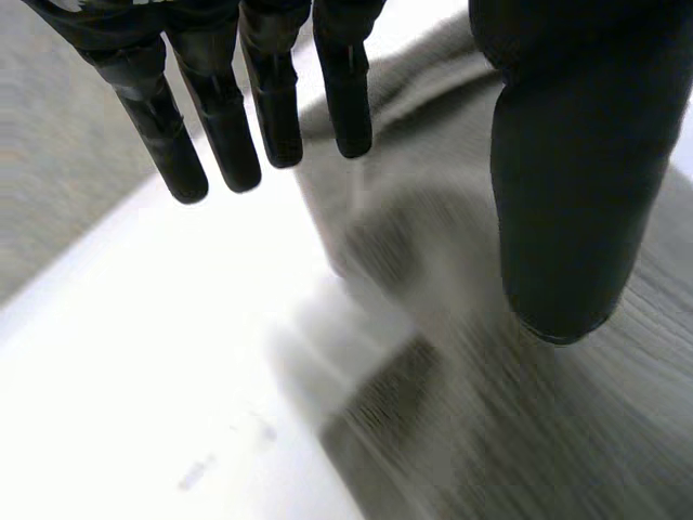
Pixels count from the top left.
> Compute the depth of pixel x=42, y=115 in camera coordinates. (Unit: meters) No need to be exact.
Roughly 0.60 meters
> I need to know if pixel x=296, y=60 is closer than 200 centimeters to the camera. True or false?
True
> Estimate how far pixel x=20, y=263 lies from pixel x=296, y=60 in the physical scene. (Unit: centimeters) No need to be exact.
Roughly 54 centimeters
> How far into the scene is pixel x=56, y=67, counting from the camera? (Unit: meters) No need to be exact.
Roughly 0.59 meters
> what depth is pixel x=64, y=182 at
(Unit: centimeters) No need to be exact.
Roughly 64 centimeters
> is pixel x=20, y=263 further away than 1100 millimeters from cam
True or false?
False
